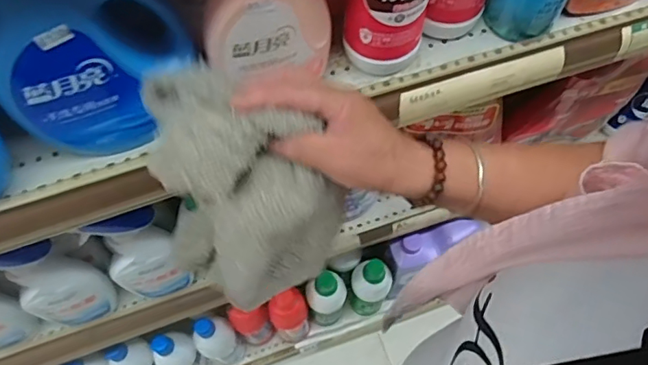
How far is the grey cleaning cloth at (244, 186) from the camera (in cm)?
38.7
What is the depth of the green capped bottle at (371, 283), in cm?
97.6
